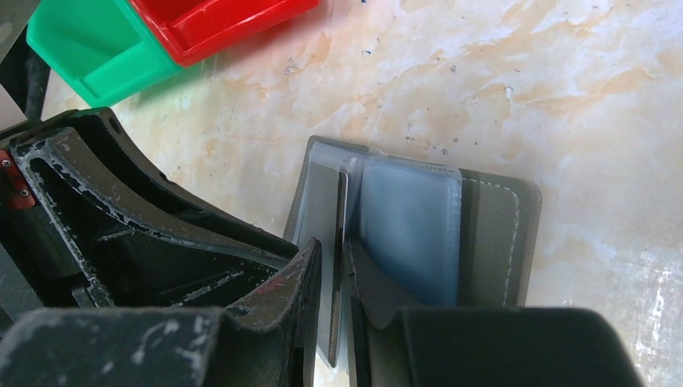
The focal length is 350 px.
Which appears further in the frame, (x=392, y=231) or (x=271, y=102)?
(x=271, y=102)

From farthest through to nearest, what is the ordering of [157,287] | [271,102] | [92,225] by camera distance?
[271,102]
[157,287]
[92,225]

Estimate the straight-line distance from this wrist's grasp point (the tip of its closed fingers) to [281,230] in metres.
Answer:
0.081

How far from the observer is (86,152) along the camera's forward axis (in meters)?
0.119

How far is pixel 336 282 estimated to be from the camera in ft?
0.477

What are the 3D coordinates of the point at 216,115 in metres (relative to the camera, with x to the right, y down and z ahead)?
(-0.097, -0.062, 0.268)

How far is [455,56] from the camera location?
177 mm

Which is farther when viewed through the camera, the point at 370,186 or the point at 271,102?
the point at 271,102

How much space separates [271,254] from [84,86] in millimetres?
253

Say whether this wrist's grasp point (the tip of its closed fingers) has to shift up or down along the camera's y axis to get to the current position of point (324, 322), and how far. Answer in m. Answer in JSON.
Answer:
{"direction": "down", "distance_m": 0.034}

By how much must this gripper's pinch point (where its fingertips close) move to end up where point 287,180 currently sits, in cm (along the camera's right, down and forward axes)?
(-3.1, -3.1, 7.6)

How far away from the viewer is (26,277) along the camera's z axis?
0.365 ft

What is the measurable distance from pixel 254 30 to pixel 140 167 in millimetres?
116

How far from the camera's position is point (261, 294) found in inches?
3.40

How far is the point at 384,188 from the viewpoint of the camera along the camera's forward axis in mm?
129

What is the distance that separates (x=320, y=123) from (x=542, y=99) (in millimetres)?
120

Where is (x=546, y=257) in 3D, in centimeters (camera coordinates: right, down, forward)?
(8.7, 2.6, 14.8)

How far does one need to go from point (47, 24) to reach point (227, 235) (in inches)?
10.23

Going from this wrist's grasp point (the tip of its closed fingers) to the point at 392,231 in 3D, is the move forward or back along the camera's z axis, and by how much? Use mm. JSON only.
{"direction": "back", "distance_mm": 22}

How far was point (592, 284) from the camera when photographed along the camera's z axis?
0.139 meters

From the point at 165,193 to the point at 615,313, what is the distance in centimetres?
19.6

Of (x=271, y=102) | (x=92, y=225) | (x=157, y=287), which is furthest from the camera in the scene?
(x=271, y=102)

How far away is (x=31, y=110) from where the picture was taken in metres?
0.440

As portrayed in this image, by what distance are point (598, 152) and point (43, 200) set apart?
0.664 ft

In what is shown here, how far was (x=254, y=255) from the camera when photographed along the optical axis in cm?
15.7

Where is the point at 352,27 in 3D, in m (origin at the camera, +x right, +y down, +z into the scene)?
(0.006, -0.103, 0.212)

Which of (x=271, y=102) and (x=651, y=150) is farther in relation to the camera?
(x=271, y=102)
